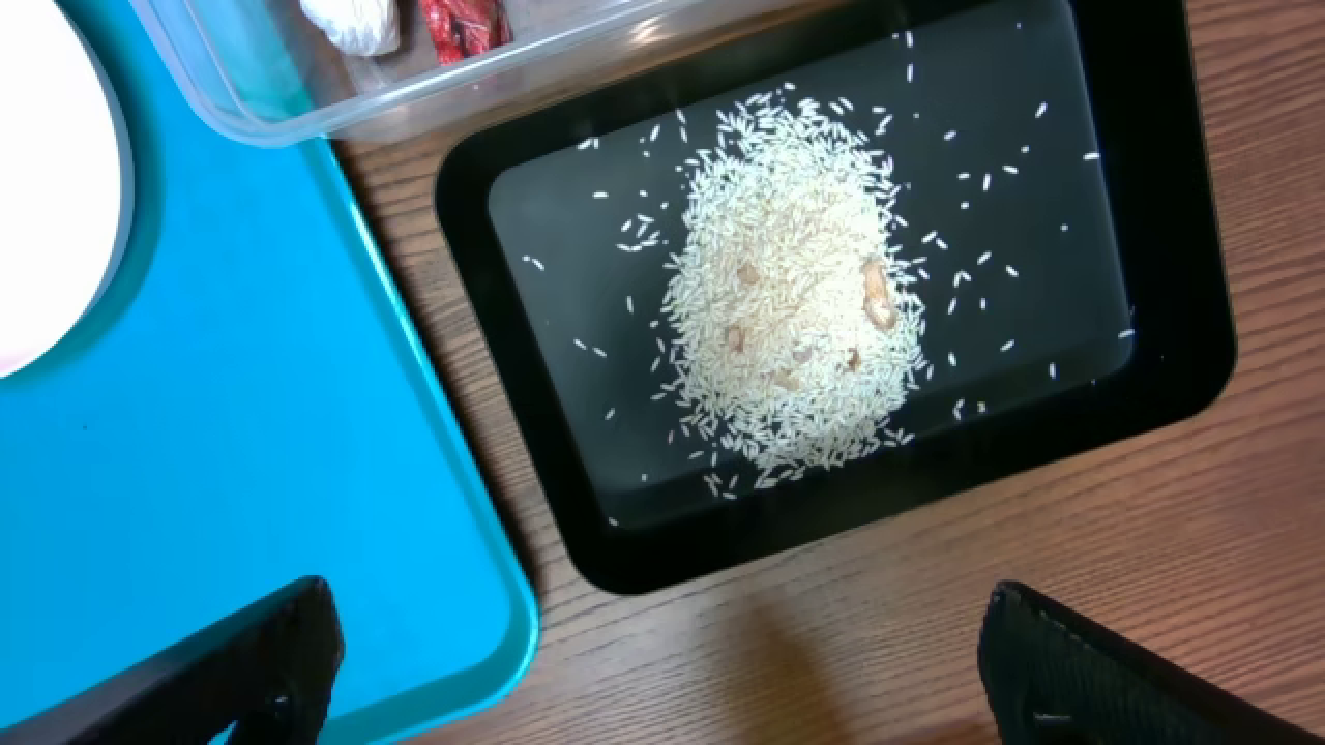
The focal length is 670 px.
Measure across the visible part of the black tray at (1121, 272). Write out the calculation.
Actual size: about 28.1 cm
Edge pixels: (505, 378), (1201, 149)
Size in pixels = sqrt((1201 - 505)^2 + (378 - 149)^2) = 733 px
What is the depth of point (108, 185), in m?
0.262
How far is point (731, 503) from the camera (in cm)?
30.1
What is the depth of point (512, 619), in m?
0.308
